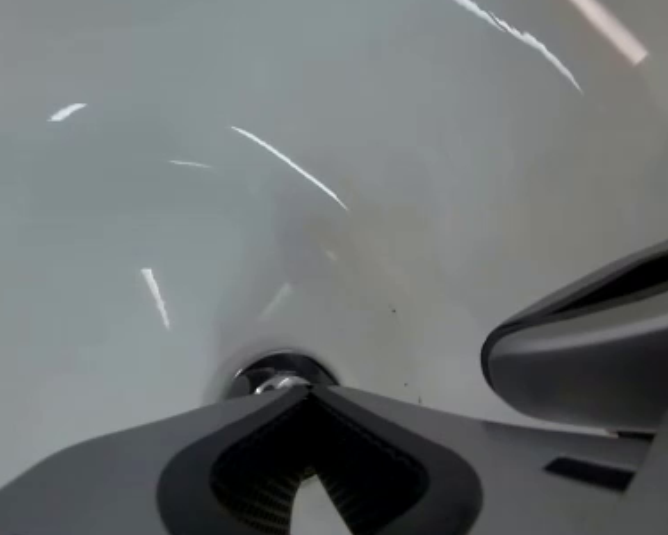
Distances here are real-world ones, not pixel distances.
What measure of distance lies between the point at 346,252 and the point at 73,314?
0.474 ft

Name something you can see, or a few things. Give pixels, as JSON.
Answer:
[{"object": "stopper", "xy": [278, 377]}]

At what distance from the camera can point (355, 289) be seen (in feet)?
0.483

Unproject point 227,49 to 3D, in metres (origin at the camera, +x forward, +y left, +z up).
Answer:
(0.101, 0.049, 0.106)

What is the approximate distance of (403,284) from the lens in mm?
161

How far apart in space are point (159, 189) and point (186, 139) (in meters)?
0.027

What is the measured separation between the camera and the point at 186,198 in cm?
11.0

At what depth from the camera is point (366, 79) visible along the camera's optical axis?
12.6cm

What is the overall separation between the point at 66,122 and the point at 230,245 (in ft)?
0.349

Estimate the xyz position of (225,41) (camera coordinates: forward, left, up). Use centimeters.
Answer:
(10.0, 5.0, 11.0)

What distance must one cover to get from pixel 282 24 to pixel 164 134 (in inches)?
3.24

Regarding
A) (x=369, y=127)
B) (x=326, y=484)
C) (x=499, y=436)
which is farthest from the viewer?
(x=369, y=127)

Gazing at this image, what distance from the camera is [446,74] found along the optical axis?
0.446 ft

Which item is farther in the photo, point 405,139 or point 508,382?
point 405,139

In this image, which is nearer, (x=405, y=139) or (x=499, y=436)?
(x=499, y=436)

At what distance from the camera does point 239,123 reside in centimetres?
11.0

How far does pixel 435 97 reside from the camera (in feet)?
0.452

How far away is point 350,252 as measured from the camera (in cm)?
14.4
